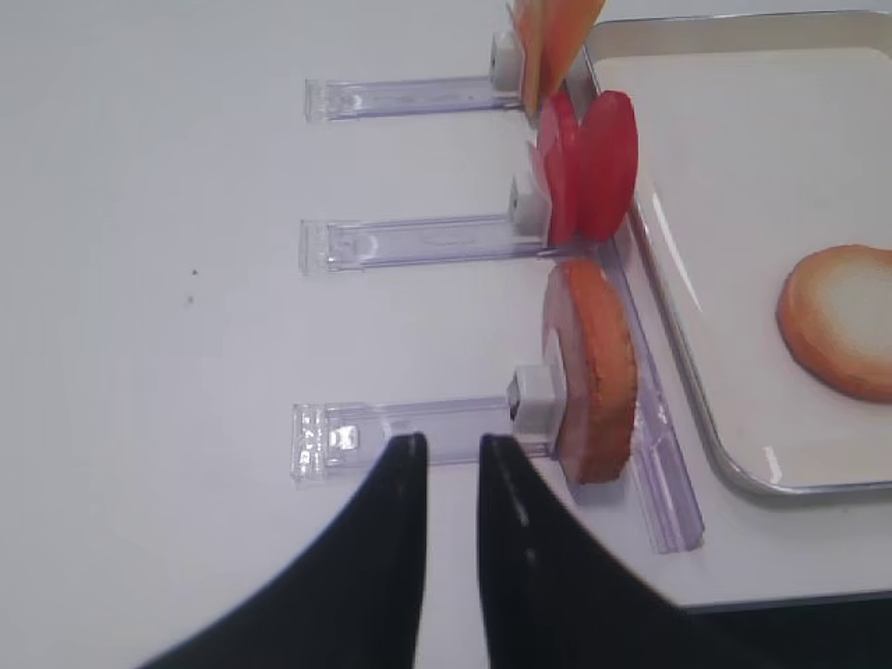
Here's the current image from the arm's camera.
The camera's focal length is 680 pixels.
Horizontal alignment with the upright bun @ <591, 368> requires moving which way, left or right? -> right
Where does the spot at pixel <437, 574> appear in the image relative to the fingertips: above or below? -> below
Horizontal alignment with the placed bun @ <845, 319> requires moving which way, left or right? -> right
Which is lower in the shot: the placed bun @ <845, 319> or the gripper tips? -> the gripper tips
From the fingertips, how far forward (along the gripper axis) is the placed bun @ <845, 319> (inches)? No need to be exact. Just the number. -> 8
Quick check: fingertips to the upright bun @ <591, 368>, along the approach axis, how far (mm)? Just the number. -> 125
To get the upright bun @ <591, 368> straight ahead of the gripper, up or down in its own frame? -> down
